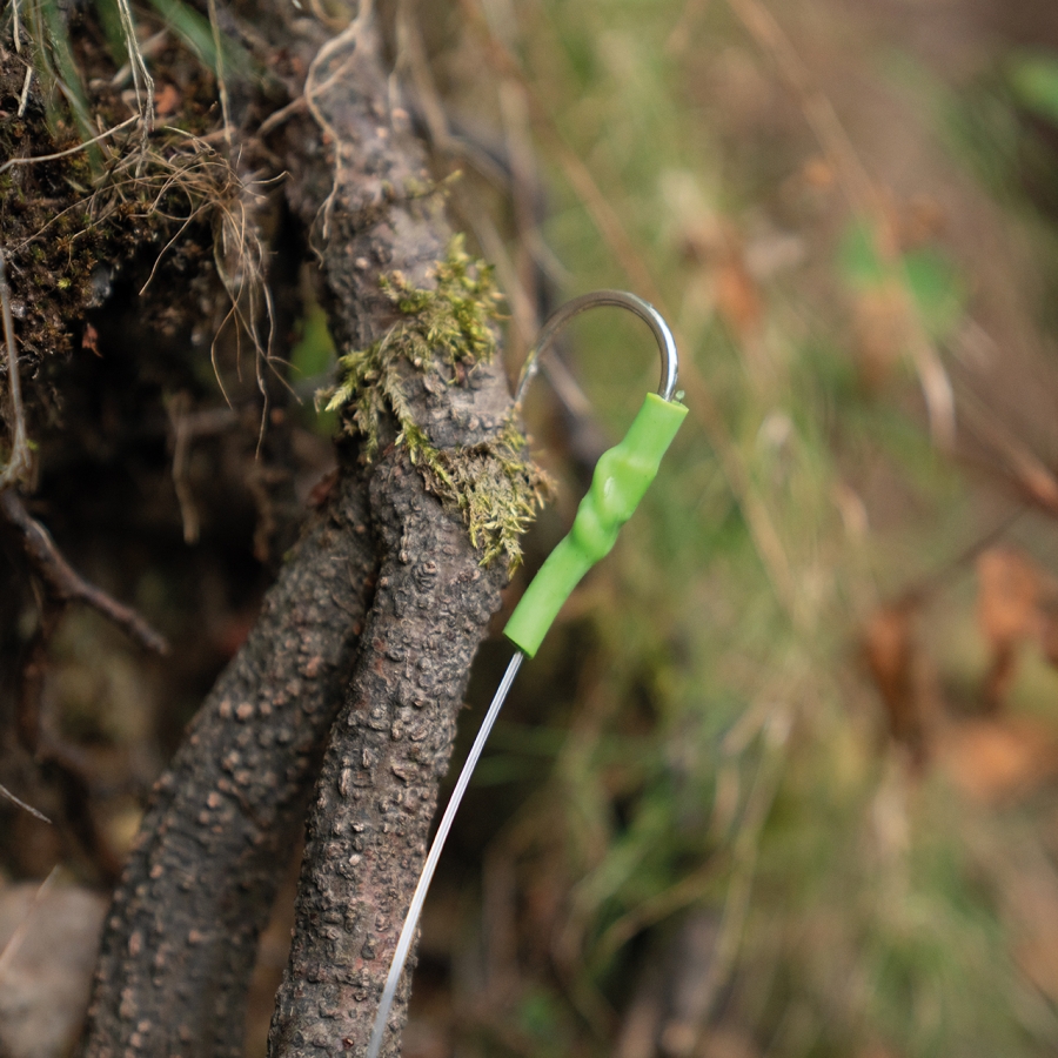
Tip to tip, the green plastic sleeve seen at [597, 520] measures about 4 cm.
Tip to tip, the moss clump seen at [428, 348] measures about 5 cm.
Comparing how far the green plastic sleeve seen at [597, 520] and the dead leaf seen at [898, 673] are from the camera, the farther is the dead leaf.
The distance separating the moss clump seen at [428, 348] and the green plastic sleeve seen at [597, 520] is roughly 4 cm.
